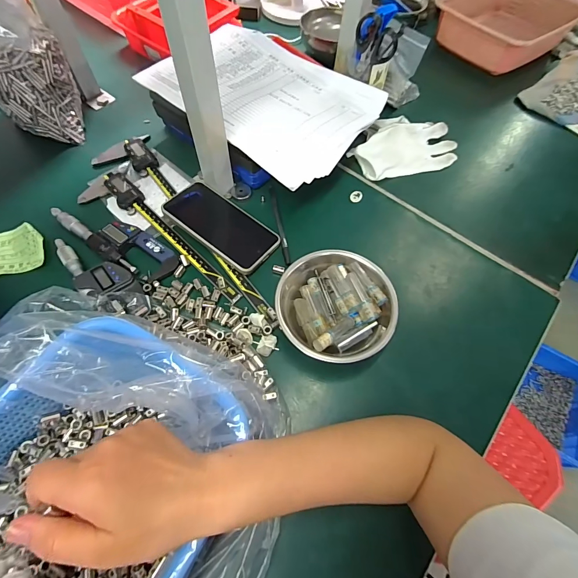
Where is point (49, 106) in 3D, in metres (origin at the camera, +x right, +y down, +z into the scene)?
(-0.352, -0.272, 0.492)

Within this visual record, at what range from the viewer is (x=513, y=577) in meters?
0.194

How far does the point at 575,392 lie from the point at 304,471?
51.91 inches

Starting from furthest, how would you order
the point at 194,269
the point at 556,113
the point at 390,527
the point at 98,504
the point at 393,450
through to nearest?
the point at 556,113, the point at 194,269, the point at 390,527, the point at 393,450, the point at 98,504

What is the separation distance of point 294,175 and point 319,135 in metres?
0.077

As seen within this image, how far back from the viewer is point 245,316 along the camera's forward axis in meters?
0.396

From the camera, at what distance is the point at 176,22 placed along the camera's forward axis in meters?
0.284

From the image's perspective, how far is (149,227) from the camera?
464mm

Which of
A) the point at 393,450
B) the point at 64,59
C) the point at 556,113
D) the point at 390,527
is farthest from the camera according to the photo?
the point at 556,113

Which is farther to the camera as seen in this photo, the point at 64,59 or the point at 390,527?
the point at 64,59

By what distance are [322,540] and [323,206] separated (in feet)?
1.259

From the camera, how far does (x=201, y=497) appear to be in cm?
22.9

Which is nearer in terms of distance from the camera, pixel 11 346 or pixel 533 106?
pixel 11 346

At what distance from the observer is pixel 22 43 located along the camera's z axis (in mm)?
441

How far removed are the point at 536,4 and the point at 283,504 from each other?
43.06 inches

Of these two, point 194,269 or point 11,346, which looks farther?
point 194,269

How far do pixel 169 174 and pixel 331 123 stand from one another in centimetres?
24.9

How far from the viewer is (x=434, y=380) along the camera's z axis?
382mm

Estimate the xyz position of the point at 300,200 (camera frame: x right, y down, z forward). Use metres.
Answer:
(0.017, -0.129, 0.483)

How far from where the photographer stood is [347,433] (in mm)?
286

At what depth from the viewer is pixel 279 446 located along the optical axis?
0.266 meters

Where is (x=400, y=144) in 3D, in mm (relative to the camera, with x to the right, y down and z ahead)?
(174, -227, 517)

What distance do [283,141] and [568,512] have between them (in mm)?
1555
